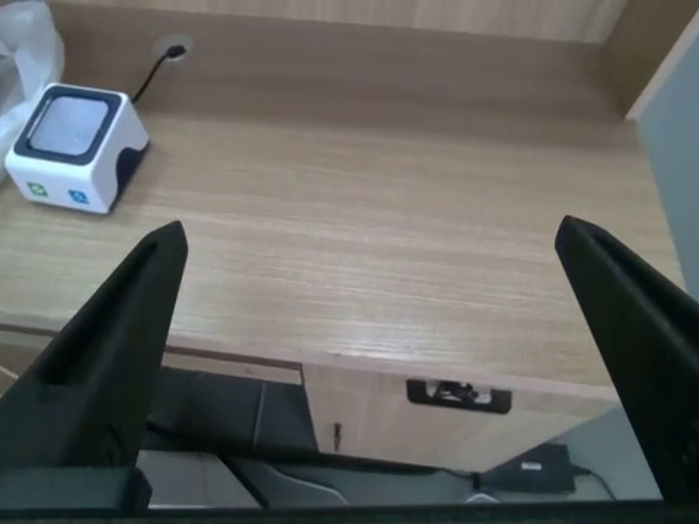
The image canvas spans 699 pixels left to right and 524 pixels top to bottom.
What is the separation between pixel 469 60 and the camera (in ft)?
2.093

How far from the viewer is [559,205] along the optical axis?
0.515m

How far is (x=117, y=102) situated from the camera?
1.552 feet

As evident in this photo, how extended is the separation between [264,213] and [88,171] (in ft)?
0.563

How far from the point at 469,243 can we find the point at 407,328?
116 millimetres

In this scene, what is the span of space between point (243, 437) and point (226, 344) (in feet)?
2.243

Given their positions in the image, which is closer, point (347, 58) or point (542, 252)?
point (542, 252)

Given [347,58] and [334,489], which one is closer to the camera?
[347,58]

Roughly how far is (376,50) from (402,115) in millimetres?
131

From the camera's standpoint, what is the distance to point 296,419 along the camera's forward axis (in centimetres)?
104.3

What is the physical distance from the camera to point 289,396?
107.0 cm

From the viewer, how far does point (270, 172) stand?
0.519m

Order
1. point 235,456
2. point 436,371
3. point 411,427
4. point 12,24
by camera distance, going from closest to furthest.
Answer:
point 436,371 < point 12,24 < point 411,427 < point 235,456

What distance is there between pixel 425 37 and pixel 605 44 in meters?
0.236

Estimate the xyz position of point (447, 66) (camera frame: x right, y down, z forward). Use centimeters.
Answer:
(13.0, -26.1, 63.1)

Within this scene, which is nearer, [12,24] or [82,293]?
[82,293]

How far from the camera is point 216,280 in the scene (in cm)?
44.8

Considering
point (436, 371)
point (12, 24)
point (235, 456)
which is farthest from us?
point (235, 456)

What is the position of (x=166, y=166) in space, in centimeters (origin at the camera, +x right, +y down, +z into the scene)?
(-20.2, -10.7, 51.8)

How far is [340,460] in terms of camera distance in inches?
42.32

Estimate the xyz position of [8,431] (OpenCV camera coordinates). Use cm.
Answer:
(-5.0, 2.5, 6.7)

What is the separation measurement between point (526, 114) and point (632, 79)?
13.0cm

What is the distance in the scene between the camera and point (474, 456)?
0.821m
